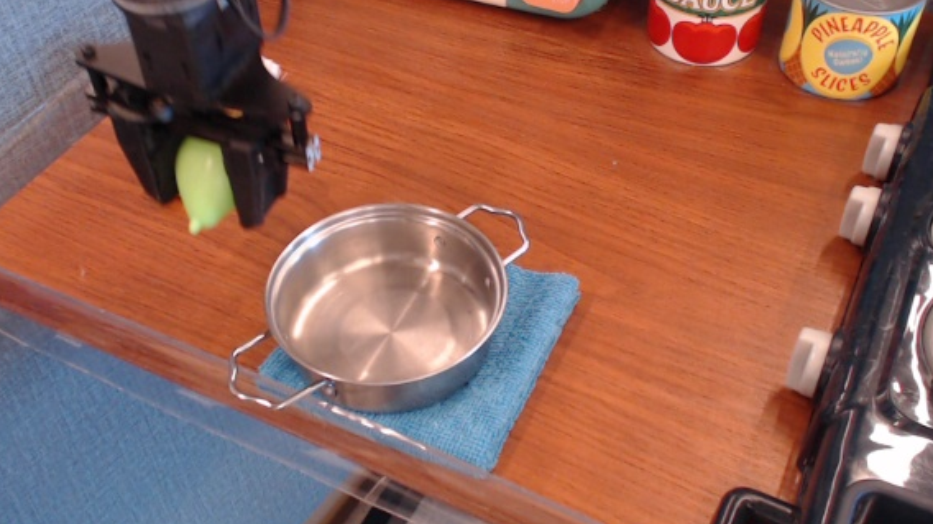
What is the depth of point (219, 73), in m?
0.384
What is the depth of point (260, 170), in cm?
39.3
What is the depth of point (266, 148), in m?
0.393
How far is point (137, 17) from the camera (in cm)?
34.9
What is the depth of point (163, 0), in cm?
34.7
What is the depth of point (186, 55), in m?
0.366
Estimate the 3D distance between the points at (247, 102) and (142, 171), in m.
0.071
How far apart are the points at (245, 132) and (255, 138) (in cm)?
0.6
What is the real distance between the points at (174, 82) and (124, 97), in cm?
3.8
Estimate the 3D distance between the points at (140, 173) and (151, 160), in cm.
1.0
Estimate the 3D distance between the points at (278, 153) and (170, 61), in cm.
5.3
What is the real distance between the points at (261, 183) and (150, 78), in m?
0.058
